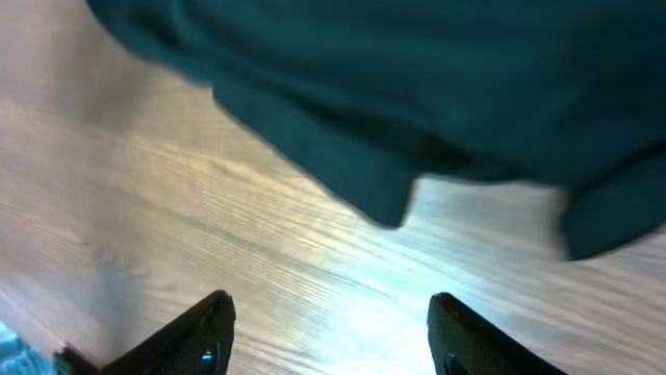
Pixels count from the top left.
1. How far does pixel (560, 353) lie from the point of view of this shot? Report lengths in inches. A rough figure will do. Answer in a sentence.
The camera is separated from pixel (560, 353) by 9 inches.
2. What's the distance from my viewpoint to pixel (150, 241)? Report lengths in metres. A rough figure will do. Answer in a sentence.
Pixel (150, 241) lies at roughly 0.40 metres from the camera.
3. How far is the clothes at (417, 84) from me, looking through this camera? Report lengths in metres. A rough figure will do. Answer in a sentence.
Relative to the camera, the clothes at (417, 84) sits at a depth of 0.24 metres.
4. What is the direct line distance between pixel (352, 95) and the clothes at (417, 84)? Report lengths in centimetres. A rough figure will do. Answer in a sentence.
As the crow flies, pixel (352, 95) to the clothes at (417, 84) is 5 centimetres.
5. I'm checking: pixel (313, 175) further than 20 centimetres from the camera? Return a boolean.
True
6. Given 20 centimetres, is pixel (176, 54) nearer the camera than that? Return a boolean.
False
